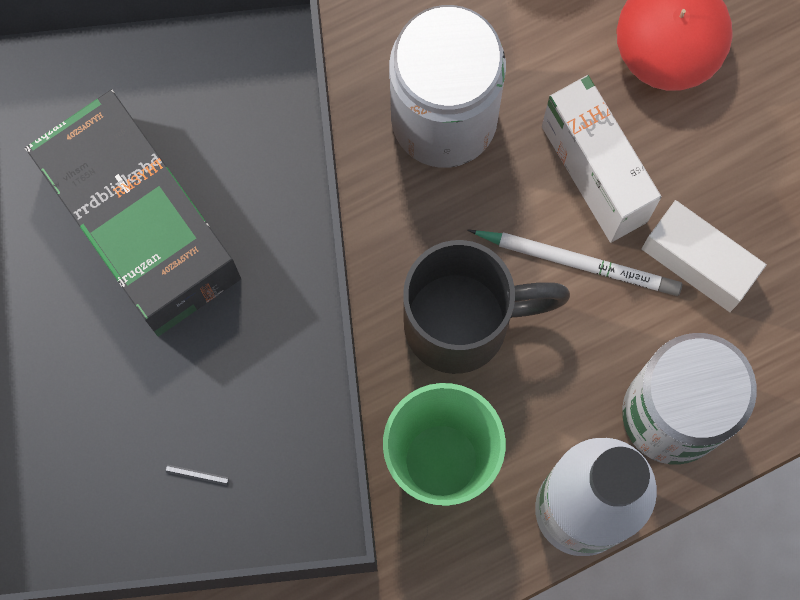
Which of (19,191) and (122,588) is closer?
(122,588)

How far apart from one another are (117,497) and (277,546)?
0.349 ft

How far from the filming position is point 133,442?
4.131ft

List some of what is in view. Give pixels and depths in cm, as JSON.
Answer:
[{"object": "mug", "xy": [467, 305], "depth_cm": 127.3}, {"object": "bottle", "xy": [595, 497], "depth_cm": 104.9}]

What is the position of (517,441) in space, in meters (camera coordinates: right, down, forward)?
(0.075, 0.090, 1.261)

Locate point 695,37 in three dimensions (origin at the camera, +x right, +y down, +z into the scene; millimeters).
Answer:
(185, -165, 1240)

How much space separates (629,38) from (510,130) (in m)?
0.101

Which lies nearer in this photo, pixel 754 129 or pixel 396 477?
pixel 396 477

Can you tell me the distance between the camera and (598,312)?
1.276m

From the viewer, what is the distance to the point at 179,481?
1.255m

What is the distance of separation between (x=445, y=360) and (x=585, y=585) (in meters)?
0.821

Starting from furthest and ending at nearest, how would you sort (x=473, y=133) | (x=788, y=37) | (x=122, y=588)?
(x=788, y=37) → (x=473, y=133) → (x=122, y=588)

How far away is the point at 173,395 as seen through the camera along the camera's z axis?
49.78 inches

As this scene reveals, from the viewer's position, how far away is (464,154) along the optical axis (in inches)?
49.72

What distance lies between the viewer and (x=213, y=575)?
112.8cm

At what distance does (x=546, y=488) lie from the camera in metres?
1.155

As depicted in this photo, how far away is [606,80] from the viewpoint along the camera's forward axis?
1.304 meters

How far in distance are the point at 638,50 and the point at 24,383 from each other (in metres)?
0.445
